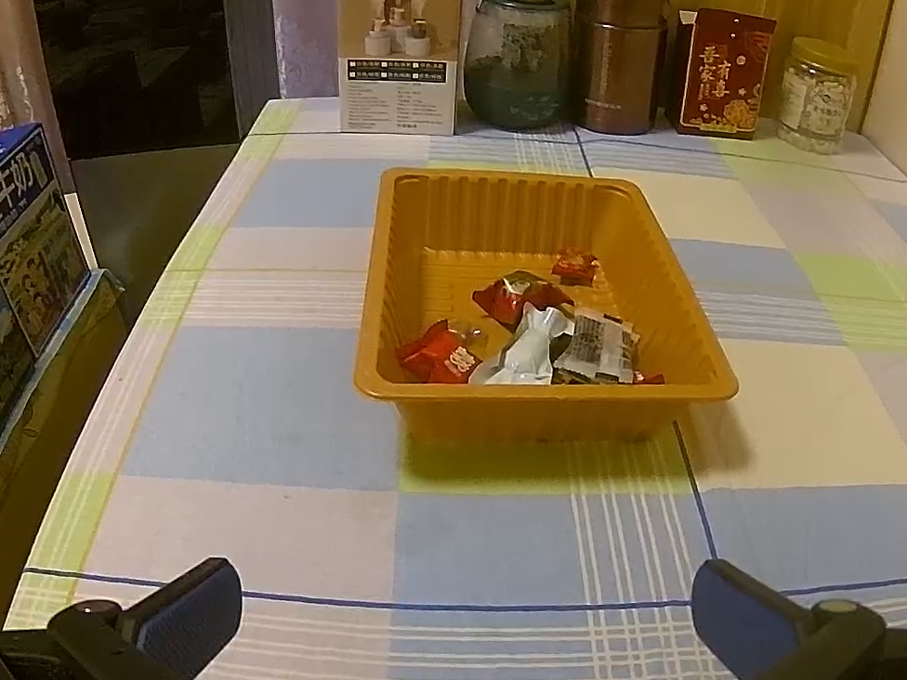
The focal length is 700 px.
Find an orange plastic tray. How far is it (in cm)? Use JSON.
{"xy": [452, 229], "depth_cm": 56.5}
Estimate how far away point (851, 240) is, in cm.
63.2
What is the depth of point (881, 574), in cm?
34.6
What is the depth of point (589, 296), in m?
0.542
